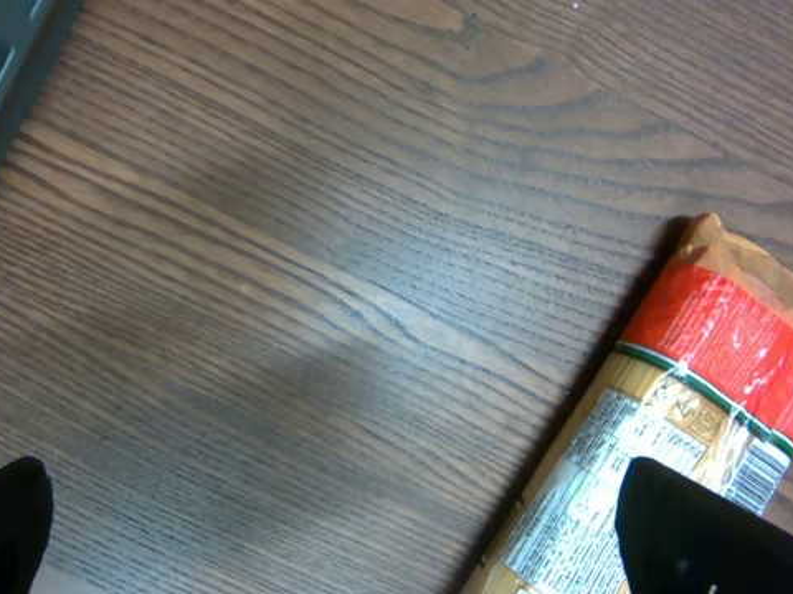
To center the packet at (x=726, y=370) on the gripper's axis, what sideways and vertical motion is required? 15.4 centimetres right and 4.3 centimetres down
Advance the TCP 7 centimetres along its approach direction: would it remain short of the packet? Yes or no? yes
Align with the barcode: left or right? right
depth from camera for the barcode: 20.7 centimetres
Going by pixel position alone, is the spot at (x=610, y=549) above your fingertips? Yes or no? no
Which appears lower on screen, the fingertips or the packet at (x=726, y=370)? the fingertips
